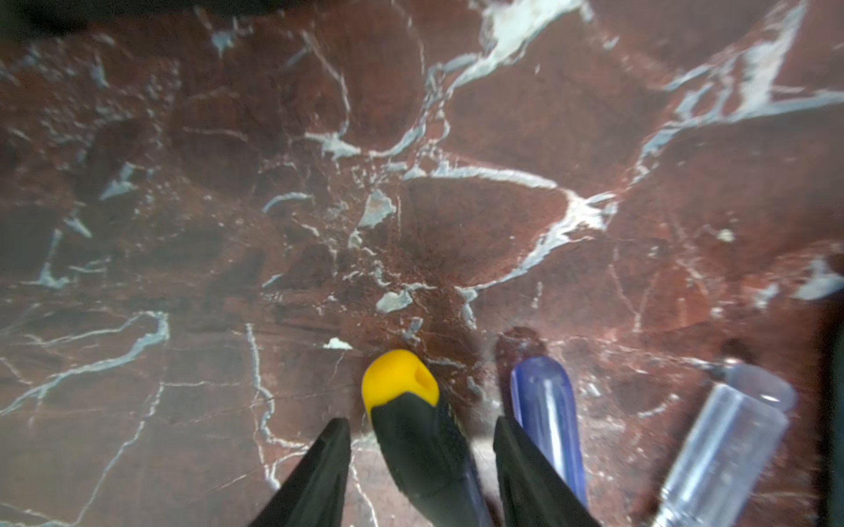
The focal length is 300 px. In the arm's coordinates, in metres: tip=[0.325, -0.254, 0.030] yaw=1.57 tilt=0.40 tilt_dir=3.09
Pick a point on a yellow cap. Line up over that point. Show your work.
Yellow cap: at (397, 374)
Going straight down, the gripper lands at: (421, 429)
Offset right in the picture ≈ -0.007 m
Offset up in the picture ≈ 0.019 m
Picture right, in the arm's axes = (cos(yaw), sin(yaw)) = (cos(1.57), sin(1.57)) = (0.001, 1.000)
Picture up, in the arm's axes = (-sin(yaw), cos(yaw)) = (-1.000, 0.001)
Move = offset right × picture right + offset up × picture up = -0.007 × (0.001, 1.000) + 0.019 × (-1.000, 0.001) = (-0.019, -0.007) m
Goal = tip + move = (0.325, -0.254) + (-0.019, -0.007) = (0.306, -0.261) m
Distance to move = √((-0.019)² + (-0.007)²) = 0.02025 m
Lined up already (within 0.02 m)? 0.02025 ≥ 0.02, so no
